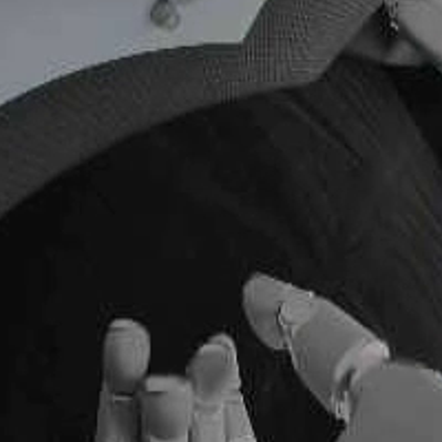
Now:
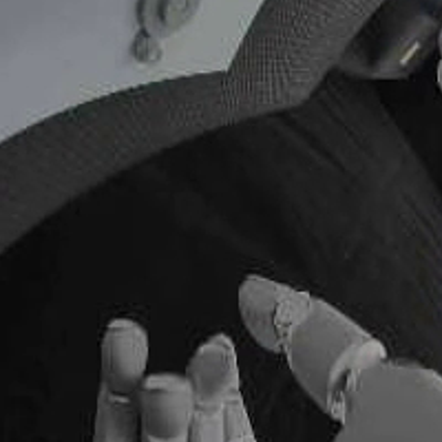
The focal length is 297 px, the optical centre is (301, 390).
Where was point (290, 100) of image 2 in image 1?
[303, 77]
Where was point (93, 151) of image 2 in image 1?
[108, 112]
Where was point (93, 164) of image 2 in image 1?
[107, 125]
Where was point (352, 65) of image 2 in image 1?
[365, 48]
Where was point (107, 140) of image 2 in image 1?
[121, 102]
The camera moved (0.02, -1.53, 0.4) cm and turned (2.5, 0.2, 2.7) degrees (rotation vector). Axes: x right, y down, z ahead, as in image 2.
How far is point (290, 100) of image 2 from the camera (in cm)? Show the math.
In image 1: (303, 77)
Lens distortion: too large to triangulate
Depth by eye ≈ 54.3 cm
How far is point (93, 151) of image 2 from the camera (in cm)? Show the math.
In image 1: (108, 112)
Lens distortion: too large to triangulate
Depth by eye ≈ 21.3 cm
